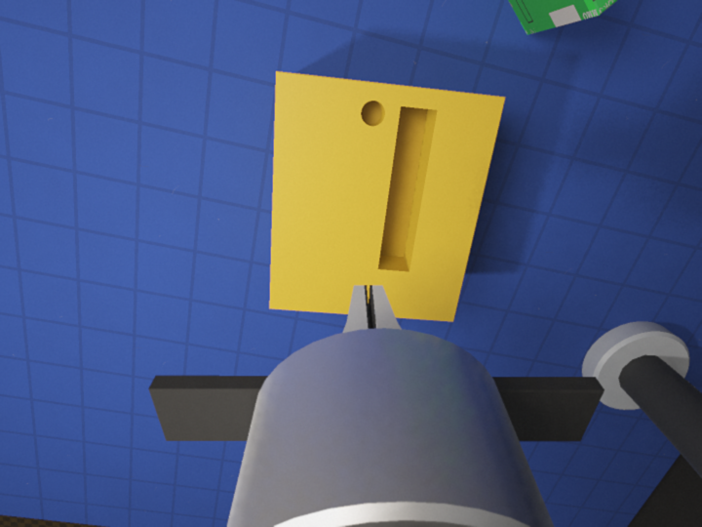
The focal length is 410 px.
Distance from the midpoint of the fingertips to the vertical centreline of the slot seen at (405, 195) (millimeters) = 36
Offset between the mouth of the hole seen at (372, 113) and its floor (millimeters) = 16
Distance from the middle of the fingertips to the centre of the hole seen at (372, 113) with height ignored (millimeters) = 69
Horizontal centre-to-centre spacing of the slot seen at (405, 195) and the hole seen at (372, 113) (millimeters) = 51
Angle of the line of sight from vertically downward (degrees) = 23
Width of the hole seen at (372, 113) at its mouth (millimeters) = 13
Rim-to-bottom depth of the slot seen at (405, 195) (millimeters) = 26
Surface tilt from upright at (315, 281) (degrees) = 90
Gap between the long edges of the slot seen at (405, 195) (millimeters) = 21
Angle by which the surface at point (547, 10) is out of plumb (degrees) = 0
